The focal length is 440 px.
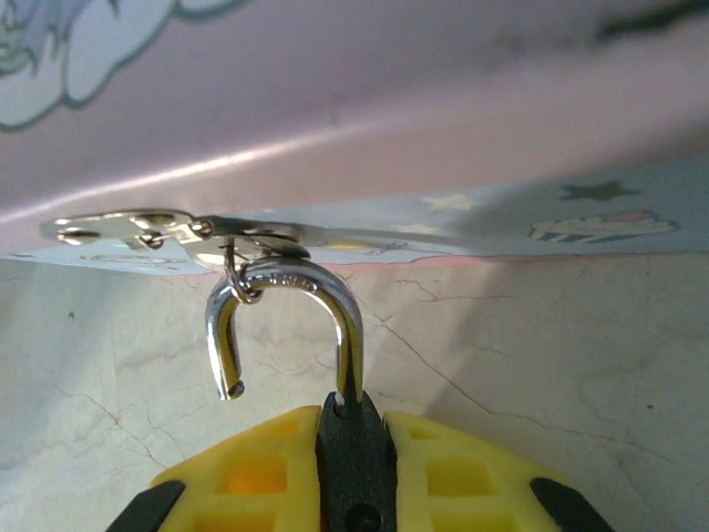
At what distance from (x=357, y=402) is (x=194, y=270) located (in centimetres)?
6.8

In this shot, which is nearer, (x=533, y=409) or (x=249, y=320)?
(x=533, y=409)

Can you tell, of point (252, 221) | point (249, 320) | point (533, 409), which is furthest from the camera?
point (249, 320)

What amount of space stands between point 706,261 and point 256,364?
104mm

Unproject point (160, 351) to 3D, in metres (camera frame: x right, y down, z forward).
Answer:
(-0.064, 0.029, 0.147)

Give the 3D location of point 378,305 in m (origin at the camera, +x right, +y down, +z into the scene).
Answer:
(0.007, 0.009, 0.104)

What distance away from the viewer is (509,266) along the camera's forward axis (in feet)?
0.290

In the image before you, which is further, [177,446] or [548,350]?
[177,446]

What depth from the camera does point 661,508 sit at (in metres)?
0.071

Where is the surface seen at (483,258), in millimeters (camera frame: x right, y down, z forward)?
(28, -2, 91)

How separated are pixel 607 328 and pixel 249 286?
0.065 m

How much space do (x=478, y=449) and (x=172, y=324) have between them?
0.110m

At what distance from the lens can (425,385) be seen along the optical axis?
0.313ft

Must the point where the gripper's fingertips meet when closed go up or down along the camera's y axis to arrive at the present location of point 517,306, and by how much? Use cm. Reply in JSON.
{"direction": "up", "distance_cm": 2.7}

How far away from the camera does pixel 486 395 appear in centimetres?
8.8

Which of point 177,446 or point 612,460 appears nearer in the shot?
point 612,460

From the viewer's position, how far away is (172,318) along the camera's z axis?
14.6 centimetres

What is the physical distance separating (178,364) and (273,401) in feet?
0.138

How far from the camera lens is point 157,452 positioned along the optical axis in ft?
0.467

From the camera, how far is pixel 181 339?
14.2cm

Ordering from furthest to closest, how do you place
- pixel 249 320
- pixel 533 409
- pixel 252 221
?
1. pixel 249 320
2. pixel 533 409
3. pixel 252 221

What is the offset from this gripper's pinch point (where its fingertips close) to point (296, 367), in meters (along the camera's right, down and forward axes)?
(-0.015, -0.009, 0.022)

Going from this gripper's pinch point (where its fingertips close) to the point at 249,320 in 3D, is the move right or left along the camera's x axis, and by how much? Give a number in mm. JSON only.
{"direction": "left", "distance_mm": 30}

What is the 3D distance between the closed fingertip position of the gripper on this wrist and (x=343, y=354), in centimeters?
2.3

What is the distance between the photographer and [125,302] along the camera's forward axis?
16.2cm

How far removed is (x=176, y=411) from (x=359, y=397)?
83mm

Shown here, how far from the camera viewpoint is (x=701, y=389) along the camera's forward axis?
2.76 inches
